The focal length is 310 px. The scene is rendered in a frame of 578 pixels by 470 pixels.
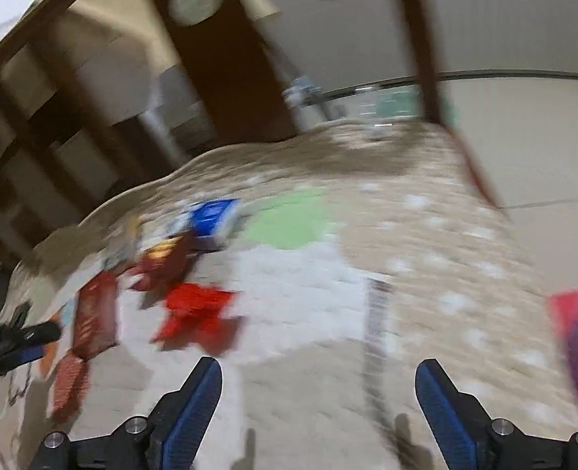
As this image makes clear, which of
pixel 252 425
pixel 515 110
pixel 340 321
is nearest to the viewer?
pixel 252 425

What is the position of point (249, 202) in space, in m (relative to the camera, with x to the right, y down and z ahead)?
(-0.042, -0.035, 0.331)

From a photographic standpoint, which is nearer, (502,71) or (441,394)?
(441,394)

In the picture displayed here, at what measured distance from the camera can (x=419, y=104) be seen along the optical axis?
10.73 inches

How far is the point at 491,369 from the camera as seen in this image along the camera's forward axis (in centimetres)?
12.8

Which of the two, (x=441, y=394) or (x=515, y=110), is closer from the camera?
(x=441, y=394)

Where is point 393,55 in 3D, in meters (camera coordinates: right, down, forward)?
(0.461, -0.863, 1.243)

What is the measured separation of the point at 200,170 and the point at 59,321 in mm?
287

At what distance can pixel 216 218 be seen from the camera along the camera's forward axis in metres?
0.286

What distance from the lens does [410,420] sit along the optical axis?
13.2 centimetres

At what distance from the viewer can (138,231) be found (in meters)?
0.374

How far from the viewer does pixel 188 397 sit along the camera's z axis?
0.084 m

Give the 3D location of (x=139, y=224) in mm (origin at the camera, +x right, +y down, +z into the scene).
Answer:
(-199, -19, 386)

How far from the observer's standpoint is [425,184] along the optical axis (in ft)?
0.796

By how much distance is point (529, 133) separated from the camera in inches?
33.42

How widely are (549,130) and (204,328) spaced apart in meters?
1.278

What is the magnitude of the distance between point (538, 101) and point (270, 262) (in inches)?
56.79

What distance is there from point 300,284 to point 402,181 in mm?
127

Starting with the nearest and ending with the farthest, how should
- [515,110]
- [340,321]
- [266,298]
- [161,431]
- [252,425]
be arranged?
1. [161,431]
2. [252,425]
3. [340,321]
4. [266,298]
5. [515,110]

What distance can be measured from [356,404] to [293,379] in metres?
0.043

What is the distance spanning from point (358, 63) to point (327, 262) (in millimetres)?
1396

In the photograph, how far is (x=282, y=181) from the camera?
0.332 m

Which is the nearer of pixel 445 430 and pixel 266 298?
pixel 445 430
